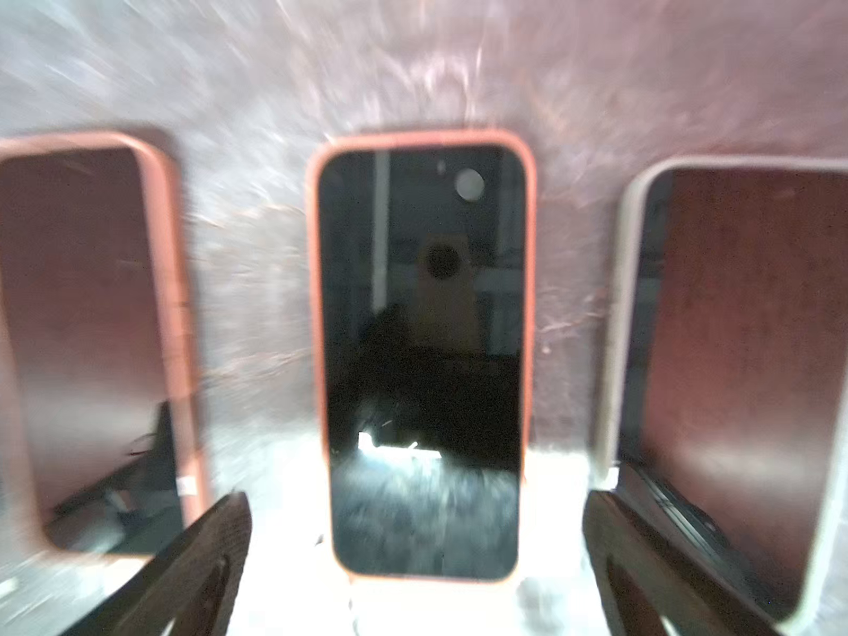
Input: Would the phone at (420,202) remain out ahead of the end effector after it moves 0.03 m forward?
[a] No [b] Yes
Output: b
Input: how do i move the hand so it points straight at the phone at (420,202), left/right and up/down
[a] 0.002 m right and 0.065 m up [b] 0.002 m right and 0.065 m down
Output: a
